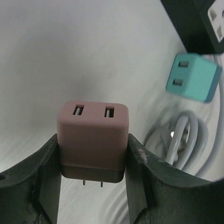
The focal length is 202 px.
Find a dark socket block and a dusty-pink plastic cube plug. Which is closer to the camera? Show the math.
Dark socket block: pixel (205, 21), depth ≈ 16.9 cm
Dusty-pink plastic cube plug: pixel (93, 135), depth ≈ 10.9 cm
Compare the depths: 10.9 < 16.9
Answer: dusty-pink plastic cube plug
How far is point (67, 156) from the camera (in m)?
0.117
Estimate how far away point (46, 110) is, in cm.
15.1
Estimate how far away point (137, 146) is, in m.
0.115
